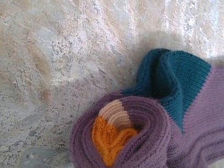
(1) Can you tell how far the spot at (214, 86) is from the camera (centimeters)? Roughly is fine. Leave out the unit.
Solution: 13
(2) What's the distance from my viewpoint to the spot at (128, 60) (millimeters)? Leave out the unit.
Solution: 102
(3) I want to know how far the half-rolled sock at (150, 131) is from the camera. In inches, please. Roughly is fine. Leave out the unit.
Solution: 3
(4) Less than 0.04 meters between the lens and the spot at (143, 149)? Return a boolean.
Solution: false
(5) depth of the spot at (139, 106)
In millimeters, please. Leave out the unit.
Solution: 86
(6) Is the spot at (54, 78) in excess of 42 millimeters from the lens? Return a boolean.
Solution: true
